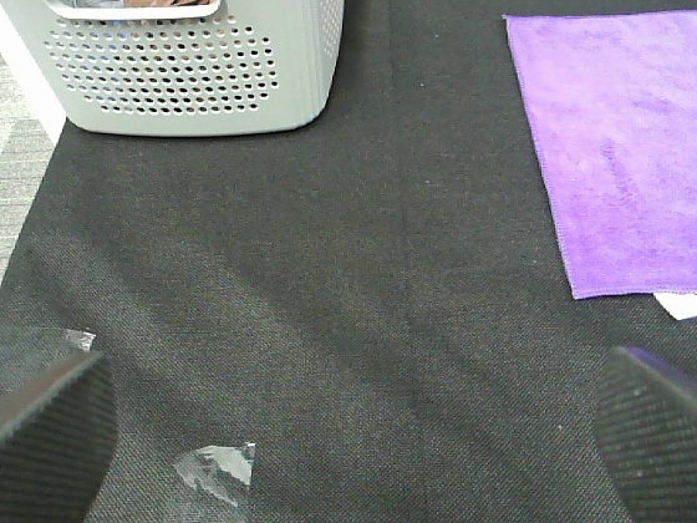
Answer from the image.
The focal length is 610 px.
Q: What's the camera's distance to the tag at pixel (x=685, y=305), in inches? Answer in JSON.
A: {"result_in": 15.9}
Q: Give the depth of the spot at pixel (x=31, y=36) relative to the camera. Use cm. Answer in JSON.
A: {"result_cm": 43.3}
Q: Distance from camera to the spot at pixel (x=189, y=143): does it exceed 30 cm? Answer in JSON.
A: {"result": true}
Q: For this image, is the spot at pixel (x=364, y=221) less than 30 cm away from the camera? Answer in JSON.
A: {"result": false}
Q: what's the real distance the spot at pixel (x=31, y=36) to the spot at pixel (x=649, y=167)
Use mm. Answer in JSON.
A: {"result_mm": 467}
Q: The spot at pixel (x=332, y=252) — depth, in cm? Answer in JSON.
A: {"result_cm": 44.6}
